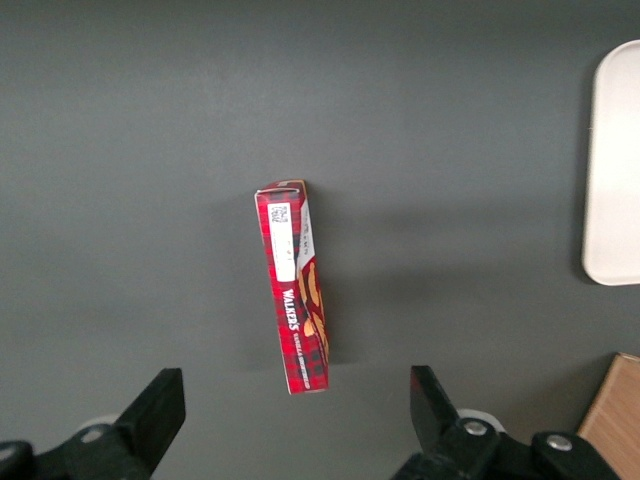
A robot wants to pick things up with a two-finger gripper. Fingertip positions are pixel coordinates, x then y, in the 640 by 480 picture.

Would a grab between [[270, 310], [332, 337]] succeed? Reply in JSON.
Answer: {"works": true}

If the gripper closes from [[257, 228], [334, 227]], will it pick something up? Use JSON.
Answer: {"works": false, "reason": "off_balance"}

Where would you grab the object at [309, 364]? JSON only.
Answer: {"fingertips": [[260, 286], [323, 293]]}

